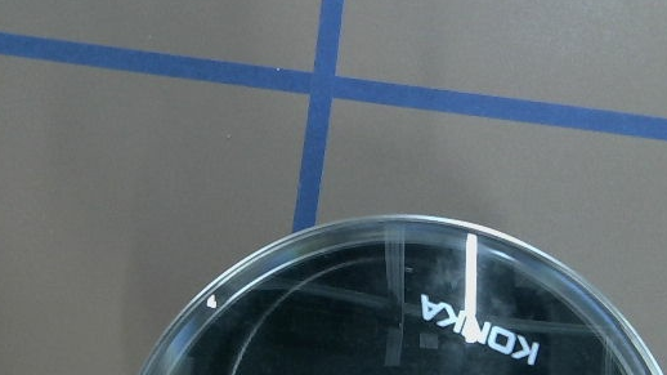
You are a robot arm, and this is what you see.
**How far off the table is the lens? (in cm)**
27.2 cm

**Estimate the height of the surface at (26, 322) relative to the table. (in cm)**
0.0 cm

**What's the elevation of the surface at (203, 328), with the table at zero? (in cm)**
5.4 cm

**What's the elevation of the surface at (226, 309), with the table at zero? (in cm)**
5.3 cm

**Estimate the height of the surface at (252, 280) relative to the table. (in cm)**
5.4 cm

